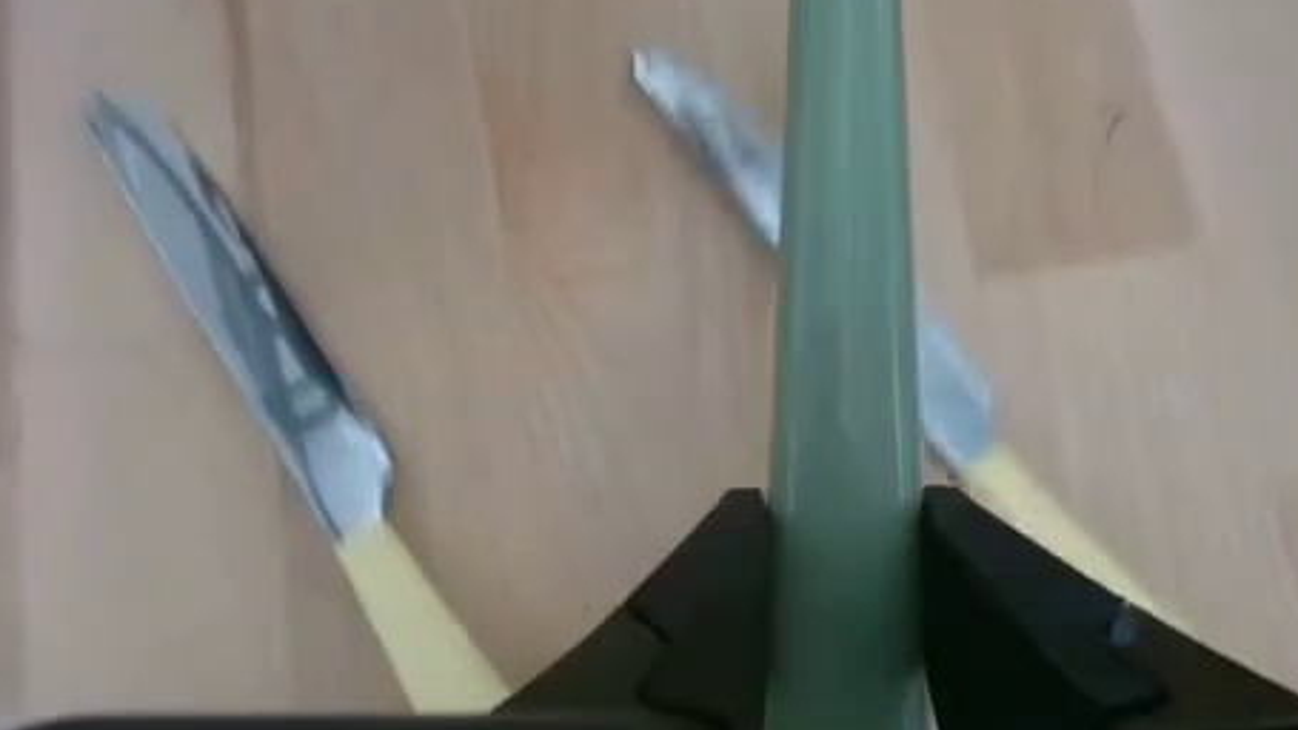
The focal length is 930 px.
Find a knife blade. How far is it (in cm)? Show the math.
Position in the image: (326, 437)
Opposite edges: (260, 420), (337, 377)
Size in pixels = √((337 - 260)² + (420 - 377)²) = 88 px
Physical size ≈ 1.6 cm
Depth = focal length × physical size / size in pixels = 930 × 1.6 / 88 = 16.9 cm
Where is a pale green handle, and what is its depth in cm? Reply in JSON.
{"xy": [845, 691], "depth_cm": 9.2}
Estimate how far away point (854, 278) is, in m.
0.10
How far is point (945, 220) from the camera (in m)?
0.18
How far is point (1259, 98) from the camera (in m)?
0.19
